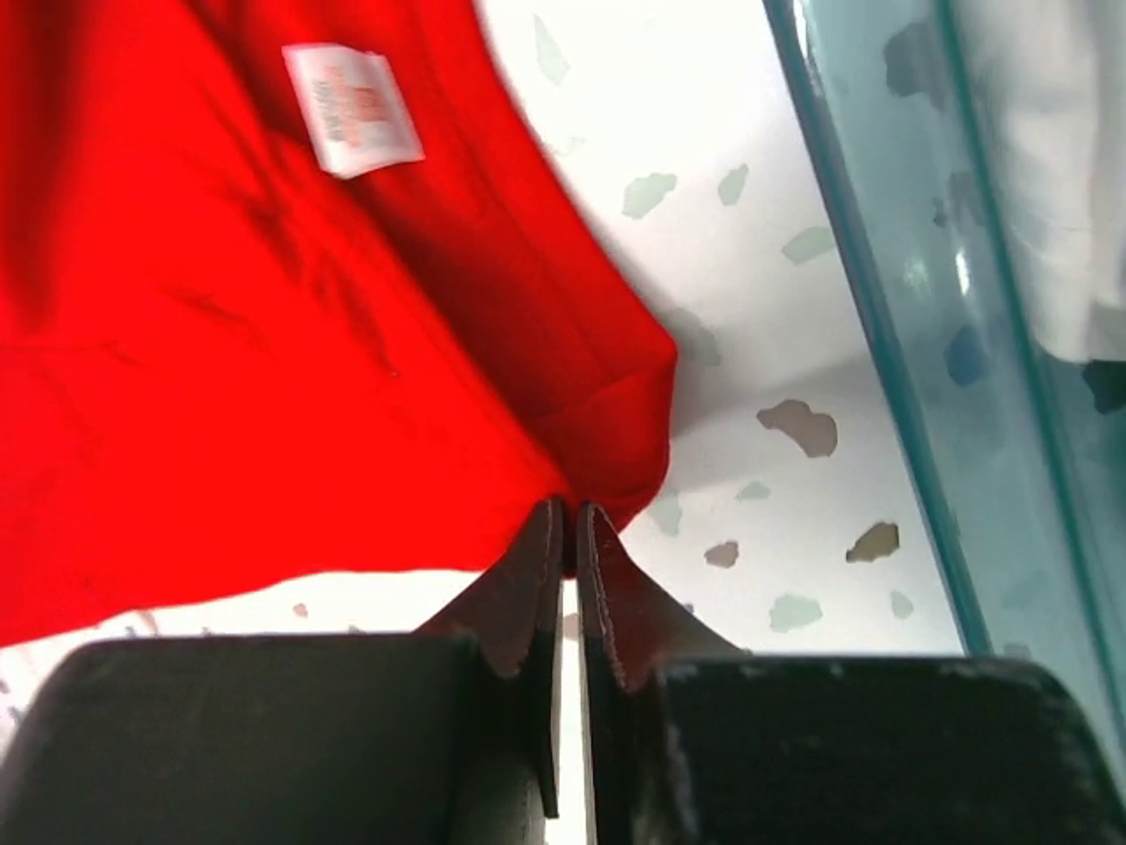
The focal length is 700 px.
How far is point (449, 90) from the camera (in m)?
0.155
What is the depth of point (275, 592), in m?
0.256
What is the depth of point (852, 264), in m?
0.144
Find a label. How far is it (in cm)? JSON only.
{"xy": [361, 131], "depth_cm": 15.4}
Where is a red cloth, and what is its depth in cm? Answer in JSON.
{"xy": [278, 370], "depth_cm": 20.7}
